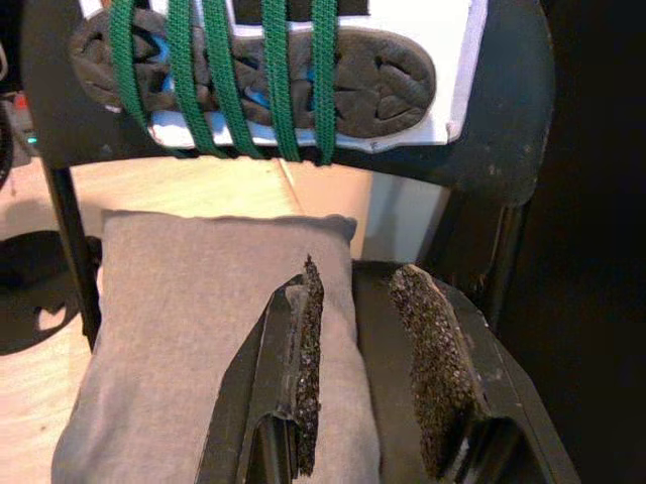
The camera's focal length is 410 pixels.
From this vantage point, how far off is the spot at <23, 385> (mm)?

Roughly 883 mm from the viewpoint.

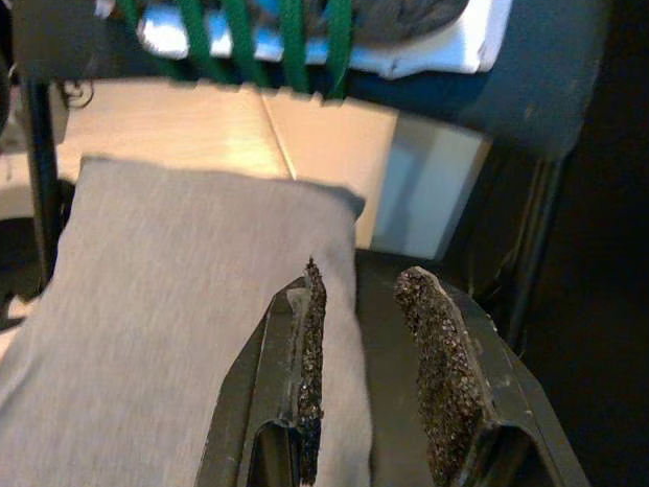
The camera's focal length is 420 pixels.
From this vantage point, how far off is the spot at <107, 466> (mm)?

Roughly 227 mm from the viewpoint.

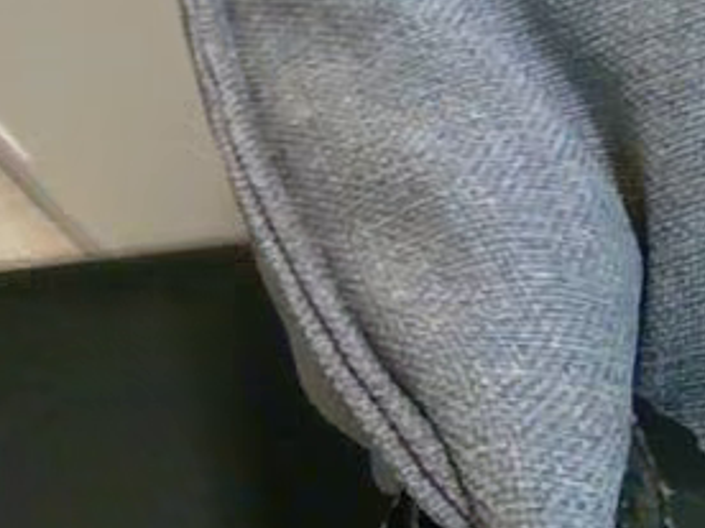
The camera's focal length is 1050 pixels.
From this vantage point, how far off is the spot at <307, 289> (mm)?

Roughly 99 mm from the viewpoint.

